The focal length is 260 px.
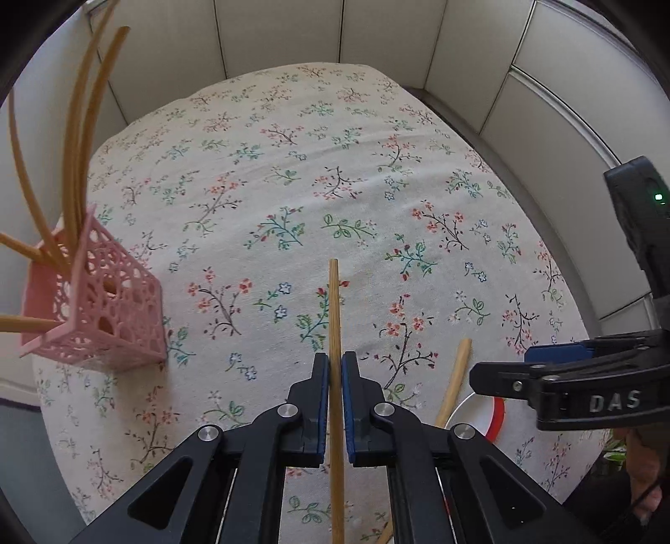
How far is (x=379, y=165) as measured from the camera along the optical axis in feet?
0.815

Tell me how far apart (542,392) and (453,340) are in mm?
107

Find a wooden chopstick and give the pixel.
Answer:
(334, 301)

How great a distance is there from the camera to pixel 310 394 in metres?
0.090

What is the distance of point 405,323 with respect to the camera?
185 millimetres

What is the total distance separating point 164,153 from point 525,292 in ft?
1.507

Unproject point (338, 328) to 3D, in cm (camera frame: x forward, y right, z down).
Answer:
(13.3, 0.1, 1.8)

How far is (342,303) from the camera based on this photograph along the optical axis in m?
0.188

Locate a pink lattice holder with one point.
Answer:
[101,305]

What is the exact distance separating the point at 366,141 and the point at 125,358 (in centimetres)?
31.8

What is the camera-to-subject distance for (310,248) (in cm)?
20.3

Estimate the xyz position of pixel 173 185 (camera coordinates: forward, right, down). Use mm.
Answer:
(230, -184, -123)

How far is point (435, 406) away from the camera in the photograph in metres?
0.163

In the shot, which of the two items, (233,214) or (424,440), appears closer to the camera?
(424,440)

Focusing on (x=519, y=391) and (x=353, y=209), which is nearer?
(x=519, y=391)

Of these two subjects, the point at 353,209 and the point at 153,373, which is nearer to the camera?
the point at 153,373

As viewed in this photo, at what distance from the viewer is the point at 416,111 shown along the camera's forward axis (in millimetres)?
301

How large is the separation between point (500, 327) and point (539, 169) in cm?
71.2

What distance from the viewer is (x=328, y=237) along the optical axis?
8.18 inches
